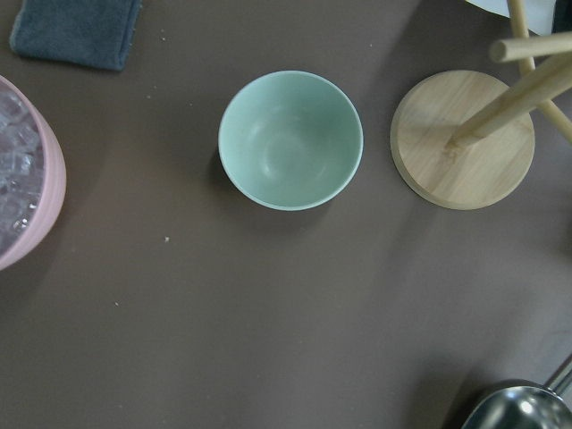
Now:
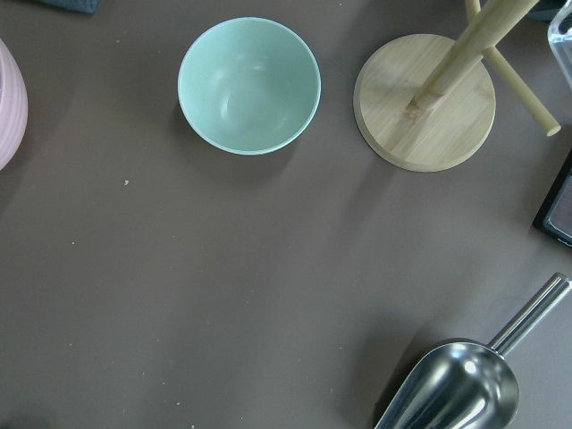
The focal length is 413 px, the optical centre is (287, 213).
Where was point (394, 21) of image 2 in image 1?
[426, 58]
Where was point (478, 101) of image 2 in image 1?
[517, 136]
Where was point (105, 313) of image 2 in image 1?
[157, 373]
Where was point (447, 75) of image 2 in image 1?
[494, 123]
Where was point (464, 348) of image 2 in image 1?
[519, 389]
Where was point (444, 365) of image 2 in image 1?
[500, 407]
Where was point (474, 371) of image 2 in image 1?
[530, 411]
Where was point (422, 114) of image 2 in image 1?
[461, 152]
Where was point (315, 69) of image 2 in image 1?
[357, 120]
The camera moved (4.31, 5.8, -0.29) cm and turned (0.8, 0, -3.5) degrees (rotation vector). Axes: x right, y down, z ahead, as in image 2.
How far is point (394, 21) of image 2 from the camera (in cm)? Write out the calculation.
Match in image 1: (426, 58)
Lens distortion: small
With the camera's turn undone = (426, 58) rotated by (-0.8, 0, 3.5) degrees = (434, 73)
Parallax in y = 73 - 21 = 52 px
Pixels from centre = 73 - 213 = -140 px
Depth = (focal length * move down - pixels from centre * move ahead) / parallax = (413 * 5.8 - (-140) * (-0.29)) / 52 = (2395.4 - 40.6) / 52 = 2354.8 / 52 = 45.3 cm
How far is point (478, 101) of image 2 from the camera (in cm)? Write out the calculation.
Match in image 1: (517, 136)
Lens distortion: small
With the camera's turn undone = (517, 136) rotated by (-0.8, 0, 3.5) degrees = (521, 156)
Parallax in y = 156 - 101 = 55 px
Pixels from centre = 156 - 213 = -57 px
Depth = (focal length * move down - pixels from centre * move ahead) / parallax = (413 * 5.8 - (-57) * (-0.29)) / 55 = (2395.4 - 16.53) / 55 = 2378.87 / 55 = 43.3 cm
